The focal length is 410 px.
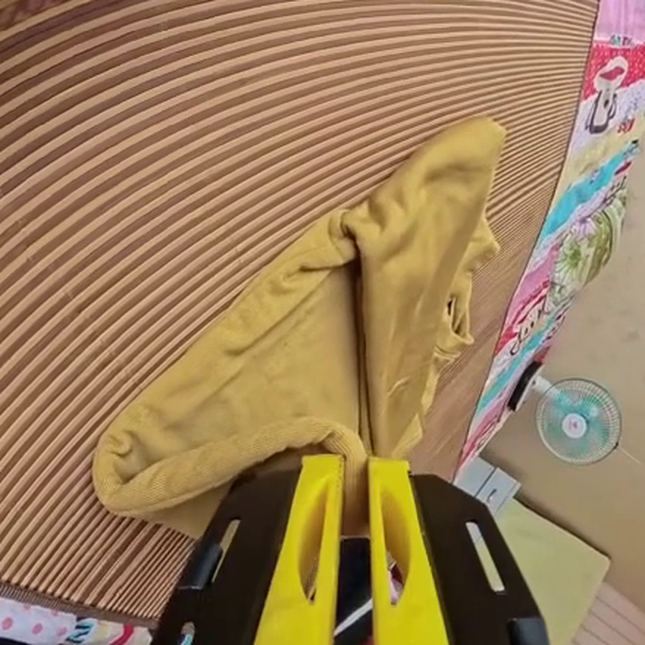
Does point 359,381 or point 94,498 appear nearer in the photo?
point 94,498

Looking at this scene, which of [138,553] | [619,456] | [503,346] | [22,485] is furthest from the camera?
[619,456]

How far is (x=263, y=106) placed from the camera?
0.23 metres

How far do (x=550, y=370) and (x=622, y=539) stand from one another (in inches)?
52.17

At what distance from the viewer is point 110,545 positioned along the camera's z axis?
247 mm

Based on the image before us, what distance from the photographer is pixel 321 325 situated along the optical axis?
331mm

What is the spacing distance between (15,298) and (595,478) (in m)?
2.49

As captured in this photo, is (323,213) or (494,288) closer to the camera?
(323,213)

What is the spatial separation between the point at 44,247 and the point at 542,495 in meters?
2.81

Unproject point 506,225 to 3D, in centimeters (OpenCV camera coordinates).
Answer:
(26.3, -15.7, 58.9)

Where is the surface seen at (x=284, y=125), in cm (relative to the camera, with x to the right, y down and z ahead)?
(-2.3, -11.7, 24.1)

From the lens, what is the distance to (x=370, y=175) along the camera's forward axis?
1.033ft

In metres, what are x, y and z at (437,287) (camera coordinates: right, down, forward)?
(0.112, -0.038, 0.411)

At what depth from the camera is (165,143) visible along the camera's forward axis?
194mm

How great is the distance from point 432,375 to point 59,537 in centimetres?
55.0

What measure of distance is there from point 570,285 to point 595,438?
70.8cm

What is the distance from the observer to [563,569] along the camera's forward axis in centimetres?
201.4

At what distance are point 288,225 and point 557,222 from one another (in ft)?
2.65

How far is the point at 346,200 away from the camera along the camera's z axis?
30.8cm

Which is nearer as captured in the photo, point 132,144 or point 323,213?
point 132,144

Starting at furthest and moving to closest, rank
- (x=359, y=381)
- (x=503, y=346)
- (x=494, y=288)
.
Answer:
1. (x=503, y=346)
2. (x=494, y=288)
3. (x=359, y=381)

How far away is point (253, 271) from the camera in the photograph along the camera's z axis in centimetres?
27.2

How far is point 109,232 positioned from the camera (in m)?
0.19
